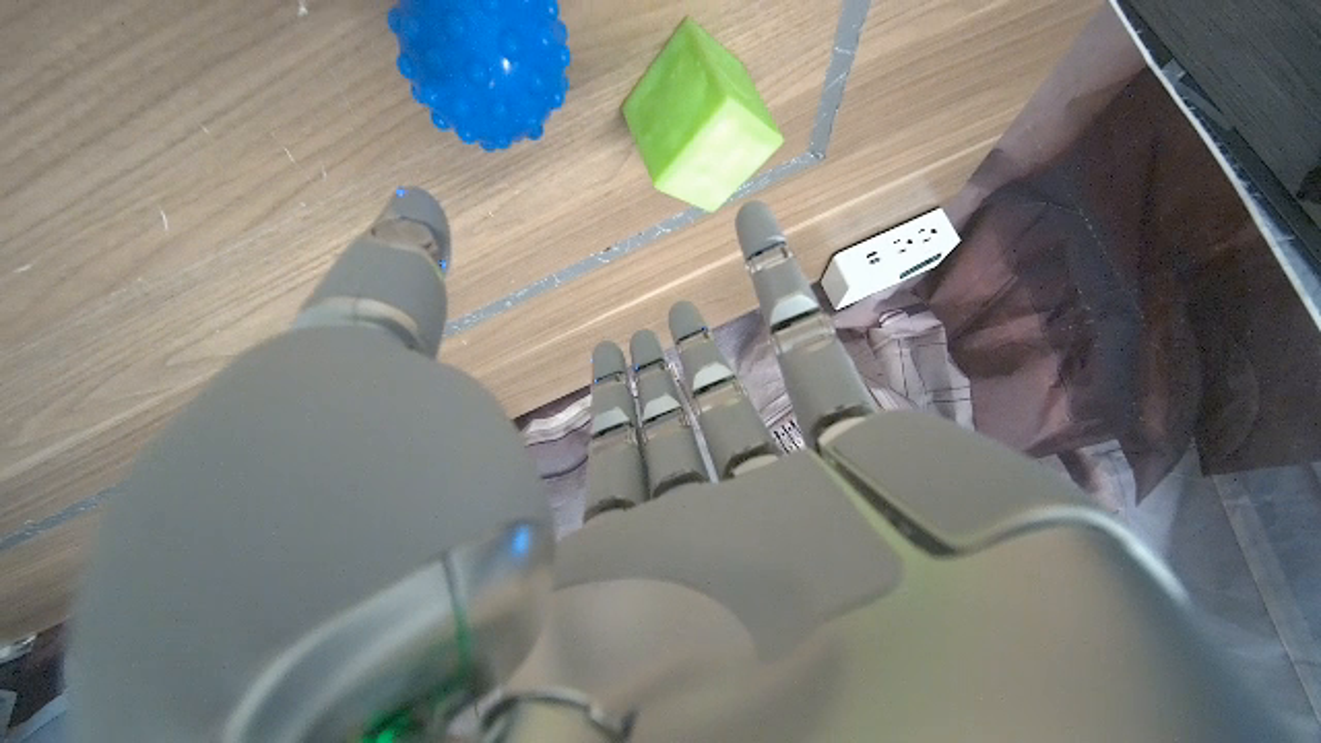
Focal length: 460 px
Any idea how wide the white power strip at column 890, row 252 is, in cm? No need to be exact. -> Approx. 7 cm.
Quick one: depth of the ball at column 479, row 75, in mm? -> Approx. 154 mm.
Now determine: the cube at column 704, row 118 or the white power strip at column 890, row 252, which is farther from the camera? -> The white power strip.
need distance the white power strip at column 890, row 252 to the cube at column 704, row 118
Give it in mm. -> Approx. 412 mm.
